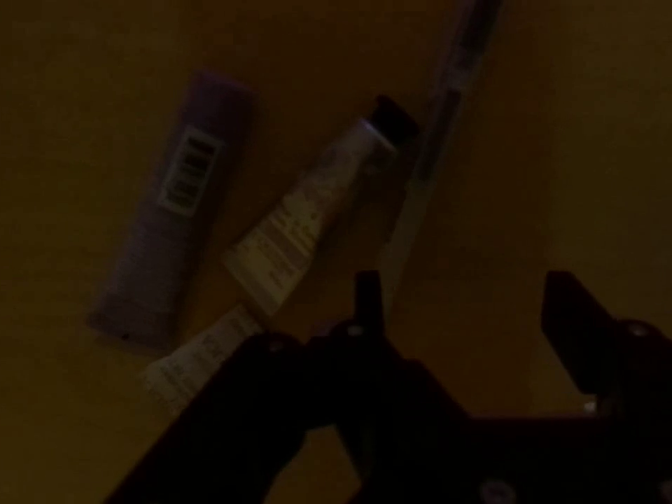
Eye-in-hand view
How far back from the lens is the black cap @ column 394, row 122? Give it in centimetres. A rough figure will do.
16cm, roughly.
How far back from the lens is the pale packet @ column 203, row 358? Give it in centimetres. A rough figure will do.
18cm, roughly.
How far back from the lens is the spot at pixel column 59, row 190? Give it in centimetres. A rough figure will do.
17cm, roughly.
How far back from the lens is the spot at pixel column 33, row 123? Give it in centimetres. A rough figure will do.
17cm, roughly.
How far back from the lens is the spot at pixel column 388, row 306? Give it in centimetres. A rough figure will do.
18cm, roughly.
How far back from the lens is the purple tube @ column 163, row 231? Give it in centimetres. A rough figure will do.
16cm, roughly.
